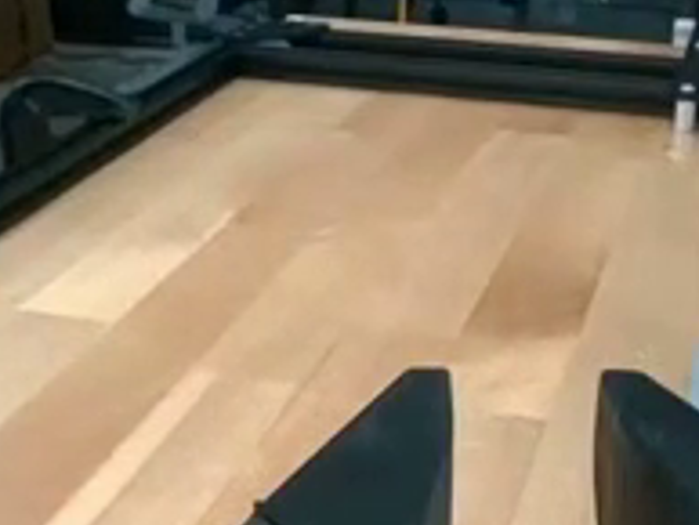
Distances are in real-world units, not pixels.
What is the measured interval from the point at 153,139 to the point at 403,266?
23.2cm

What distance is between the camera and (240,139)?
0.723 m

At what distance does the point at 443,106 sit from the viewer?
2.549 feet

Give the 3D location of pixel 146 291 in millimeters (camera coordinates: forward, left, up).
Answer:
(541, 91, -13)

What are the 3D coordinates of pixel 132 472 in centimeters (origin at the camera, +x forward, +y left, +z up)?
(41.7, 7.5, -7.3)

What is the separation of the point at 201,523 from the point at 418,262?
0.210m

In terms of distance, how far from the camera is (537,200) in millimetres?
627

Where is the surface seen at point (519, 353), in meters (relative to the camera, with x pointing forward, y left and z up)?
(0.484, -0.071, -0.037)

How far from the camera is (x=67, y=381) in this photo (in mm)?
470

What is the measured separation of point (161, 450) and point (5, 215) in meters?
0.227

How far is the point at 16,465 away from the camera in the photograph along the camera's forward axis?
420 millimetres

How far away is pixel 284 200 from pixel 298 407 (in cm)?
20.2

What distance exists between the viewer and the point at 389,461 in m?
0.085

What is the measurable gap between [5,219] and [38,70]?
10.495 feet

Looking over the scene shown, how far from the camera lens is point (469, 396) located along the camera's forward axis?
17.97 inches

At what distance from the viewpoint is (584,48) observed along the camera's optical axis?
823mm

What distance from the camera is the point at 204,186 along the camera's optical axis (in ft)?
2.149
